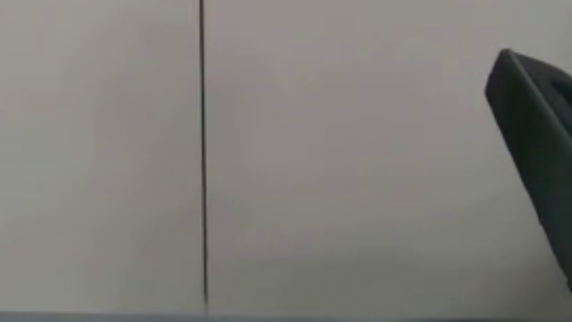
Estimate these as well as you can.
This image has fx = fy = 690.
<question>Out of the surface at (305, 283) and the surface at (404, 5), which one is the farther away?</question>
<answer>The surface at (305, 283) is further away.</answer>
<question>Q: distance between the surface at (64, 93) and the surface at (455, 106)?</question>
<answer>About 32.9 cm apart.</answer>
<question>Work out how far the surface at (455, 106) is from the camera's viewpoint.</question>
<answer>Looks like 59.9 cm.</answer>
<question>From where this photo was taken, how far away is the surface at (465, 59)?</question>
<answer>Approximately 57.0 cm.</answer>
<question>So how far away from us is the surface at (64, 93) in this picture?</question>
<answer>I'd estimate 55.8 cm.</answer>
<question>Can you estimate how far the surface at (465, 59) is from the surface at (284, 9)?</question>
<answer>Looks like 15.4 cm.</answer>
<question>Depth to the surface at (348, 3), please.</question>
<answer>It's 52.7 cm away.</answer>
